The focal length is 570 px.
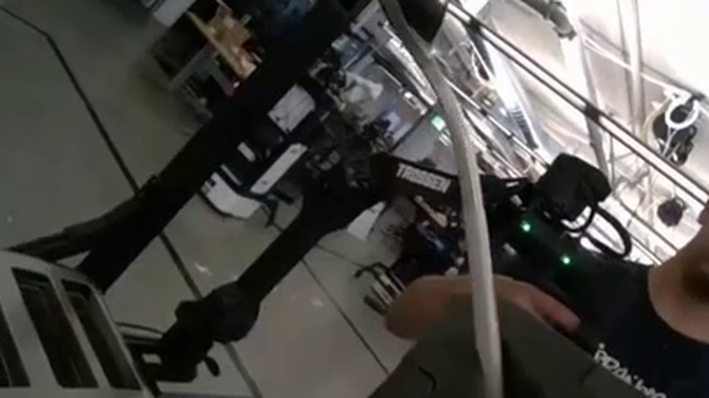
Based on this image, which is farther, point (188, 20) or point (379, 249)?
point (188, 20)

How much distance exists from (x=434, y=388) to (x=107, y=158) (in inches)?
153.58

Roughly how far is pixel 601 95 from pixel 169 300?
3.726 m

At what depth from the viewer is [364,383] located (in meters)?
3.945

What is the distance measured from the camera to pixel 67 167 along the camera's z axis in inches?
126.89

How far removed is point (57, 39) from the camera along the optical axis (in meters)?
4.573

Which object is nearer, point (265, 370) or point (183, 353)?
point (183, 353)

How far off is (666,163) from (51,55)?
475.2 centimetres

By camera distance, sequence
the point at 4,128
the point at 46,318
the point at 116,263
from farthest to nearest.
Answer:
the point at 4,128
the point at 116,263
the point at 46,318

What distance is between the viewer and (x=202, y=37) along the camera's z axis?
6.087m

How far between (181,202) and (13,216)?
2.246 metres

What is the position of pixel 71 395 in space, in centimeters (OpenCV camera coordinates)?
(-22.3, 15.7, 47.8)

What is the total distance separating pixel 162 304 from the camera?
10.208 ft

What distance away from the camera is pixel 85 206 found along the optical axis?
3.037 metres

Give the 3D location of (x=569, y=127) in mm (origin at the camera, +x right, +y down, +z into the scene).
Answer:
(1939, -651, 4943)

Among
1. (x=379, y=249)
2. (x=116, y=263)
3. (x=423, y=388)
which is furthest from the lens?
(x=379, y=249)

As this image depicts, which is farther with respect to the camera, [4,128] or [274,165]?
[274,165]

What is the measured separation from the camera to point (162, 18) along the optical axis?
645.6cm

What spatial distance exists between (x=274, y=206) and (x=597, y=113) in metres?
3.015

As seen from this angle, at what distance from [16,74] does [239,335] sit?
3.461 m

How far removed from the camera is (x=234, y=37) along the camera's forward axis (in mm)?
5826

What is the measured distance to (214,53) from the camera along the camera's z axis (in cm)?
574.2

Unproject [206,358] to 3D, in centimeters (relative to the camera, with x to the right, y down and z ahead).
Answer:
(-23.8, 26.1, 95.6)
